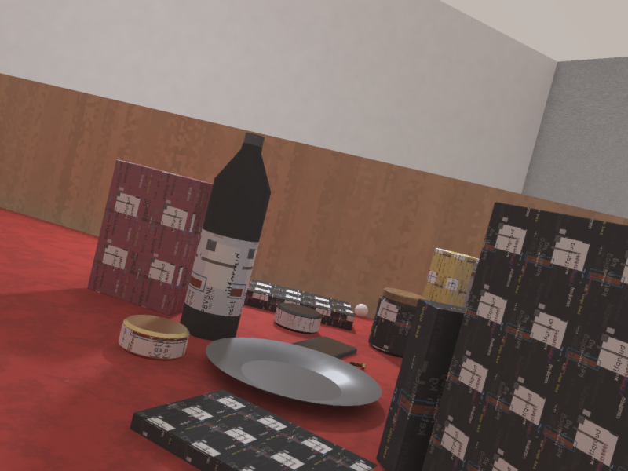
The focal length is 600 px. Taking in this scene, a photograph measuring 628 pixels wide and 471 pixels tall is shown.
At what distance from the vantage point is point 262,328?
1039mm

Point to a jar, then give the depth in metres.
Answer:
(393, 321), 1.070 metres

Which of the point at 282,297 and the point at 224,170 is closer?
the point at 224,170

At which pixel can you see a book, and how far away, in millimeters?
[278,294], 1224 millimeters

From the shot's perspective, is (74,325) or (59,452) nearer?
(59,452)

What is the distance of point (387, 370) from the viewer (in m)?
0.973

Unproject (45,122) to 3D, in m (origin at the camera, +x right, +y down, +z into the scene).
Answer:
(-0.762, -0.319, 1.705)

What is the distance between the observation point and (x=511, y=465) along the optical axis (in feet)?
1.531

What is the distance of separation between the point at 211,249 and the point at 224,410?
0.323 m

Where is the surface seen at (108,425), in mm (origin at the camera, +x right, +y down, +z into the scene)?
(-185, 171, 541)

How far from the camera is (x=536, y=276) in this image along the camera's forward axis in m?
0.479

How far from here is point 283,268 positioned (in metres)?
1.527

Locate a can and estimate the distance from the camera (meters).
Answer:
(297,318), 1.067 meters

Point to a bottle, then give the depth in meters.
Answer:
[228,245], 0.876 meters

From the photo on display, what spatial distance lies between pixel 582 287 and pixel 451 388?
15.5 cm

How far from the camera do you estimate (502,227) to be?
0.519m

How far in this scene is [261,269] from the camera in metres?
1.542

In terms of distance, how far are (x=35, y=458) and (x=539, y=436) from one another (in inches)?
15.01

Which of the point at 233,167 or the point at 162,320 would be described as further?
the point at 233,167

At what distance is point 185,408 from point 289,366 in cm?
27.5

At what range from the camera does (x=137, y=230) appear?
3.225ft
